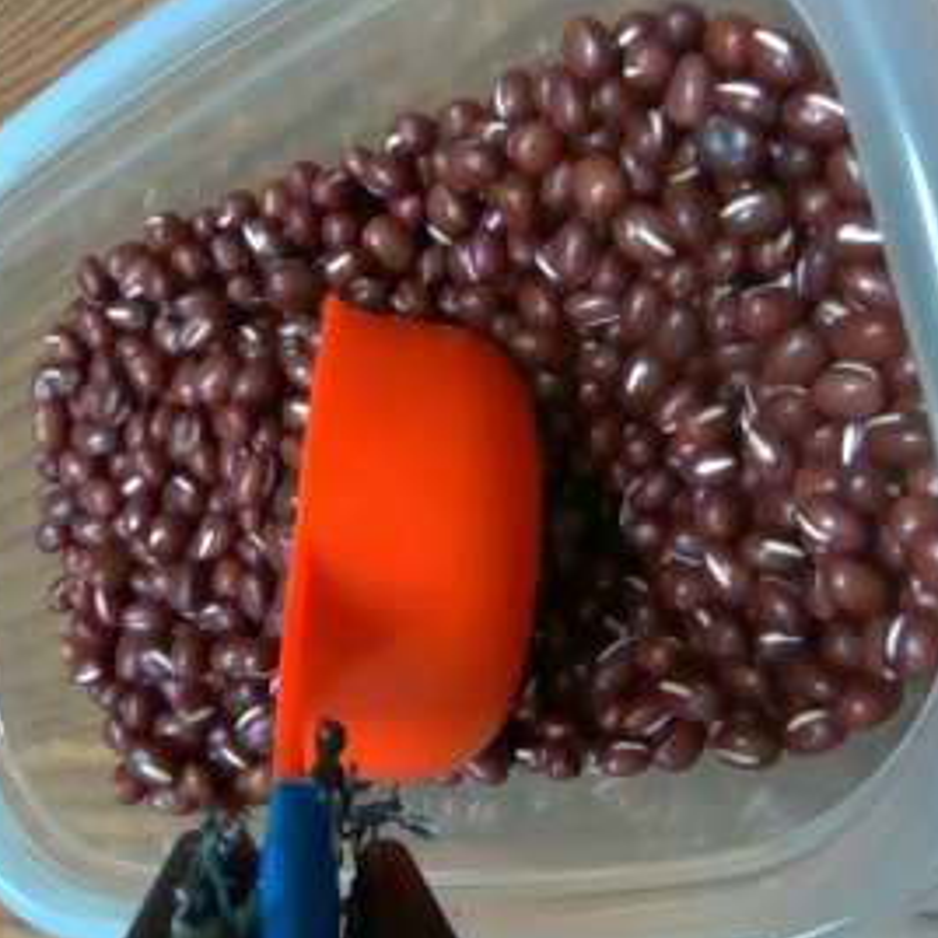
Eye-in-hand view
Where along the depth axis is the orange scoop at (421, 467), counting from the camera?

approximately 5.1 inches

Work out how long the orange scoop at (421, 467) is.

approximately 2.2 inches

